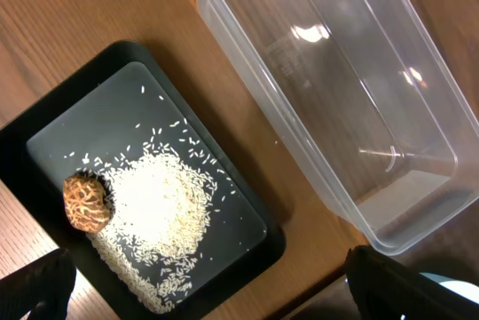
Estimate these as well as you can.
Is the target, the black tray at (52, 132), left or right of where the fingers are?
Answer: Left.
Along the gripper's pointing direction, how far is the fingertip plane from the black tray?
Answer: 22.2 centimetres.
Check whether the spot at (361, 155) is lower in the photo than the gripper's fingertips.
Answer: No.
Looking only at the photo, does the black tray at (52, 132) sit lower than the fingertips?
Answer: No.
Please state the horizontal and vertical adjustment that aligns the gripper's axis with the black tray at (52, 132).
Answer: Left: 17.3 centimetres, down: 3.7 centimetres.
